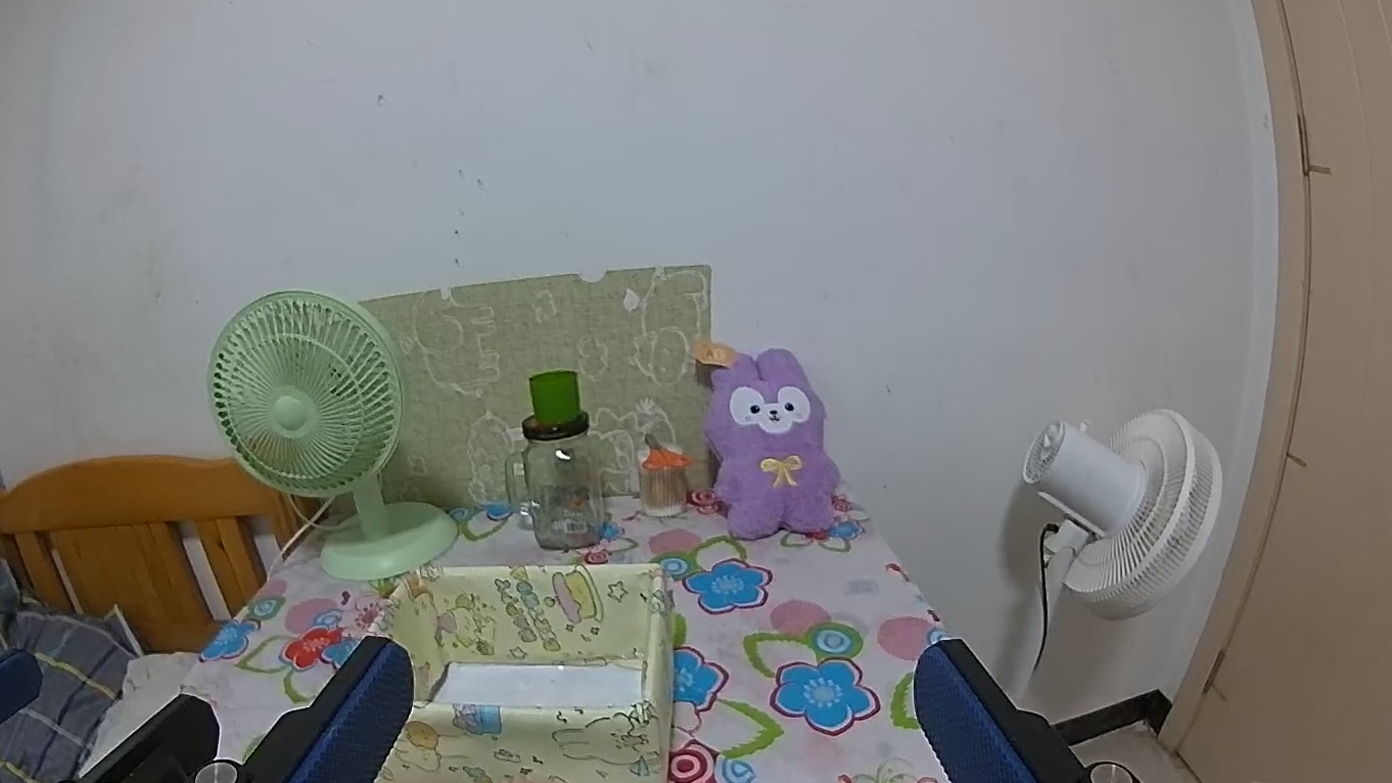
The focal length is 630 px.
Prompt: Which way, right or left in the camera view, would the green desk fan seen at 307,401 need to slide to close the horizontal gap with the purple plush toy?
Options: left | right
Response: right

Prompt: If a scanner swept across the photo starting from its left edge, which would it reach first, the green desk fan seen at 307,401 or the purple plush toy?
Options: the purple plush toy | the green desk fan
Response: the green desk fan

